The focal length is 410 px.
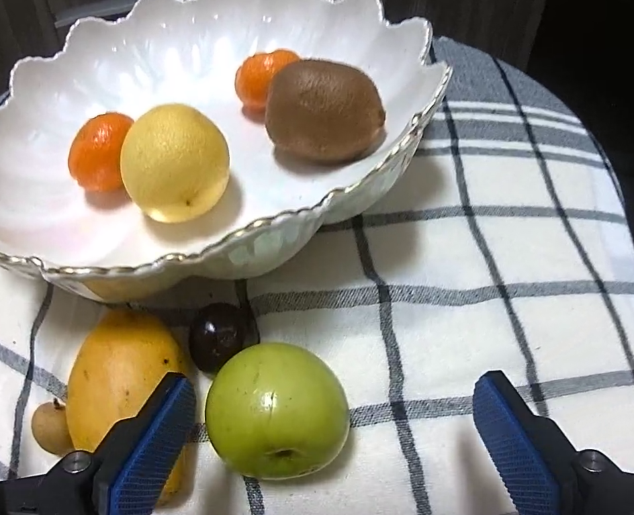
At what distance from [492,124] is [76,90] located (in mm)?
306

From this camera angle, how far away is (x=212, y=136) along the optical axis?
0.591 feet

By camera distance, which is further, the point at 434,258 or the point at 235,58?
the point at 235,58

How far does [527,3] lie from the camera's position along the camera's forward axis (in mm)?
609

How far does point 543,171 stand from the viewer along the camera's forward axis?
0.240 meters

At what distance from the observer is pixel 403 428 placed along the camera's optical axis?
0.150 meters

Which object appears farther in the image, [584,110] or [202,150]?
[584,110]

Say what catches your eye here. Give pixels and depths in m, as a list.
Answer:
- checked cloth (461, 338): 0.173 m

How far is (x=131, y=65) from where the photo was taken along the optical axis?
0.276m

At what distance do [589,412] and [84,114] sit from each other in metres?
0.356

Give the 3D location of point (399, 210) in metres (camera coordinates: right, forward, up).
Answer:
(0.044, 0.219, 0.025)

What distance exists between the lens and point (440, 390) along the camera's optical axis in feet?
0.520

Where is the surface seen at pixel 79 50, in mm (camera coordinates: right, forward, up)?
(-184, 250, 159)

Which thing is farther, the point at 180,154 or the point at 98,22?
the point at 98,22

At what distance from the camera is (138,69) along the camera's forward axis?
0.279 metres

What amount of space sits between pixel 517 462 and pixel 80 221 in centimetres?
22.9

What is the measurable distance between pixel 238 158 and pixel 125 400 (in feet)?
0.511

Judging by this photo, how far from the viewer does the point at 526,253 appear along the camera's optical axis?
201 millimetres
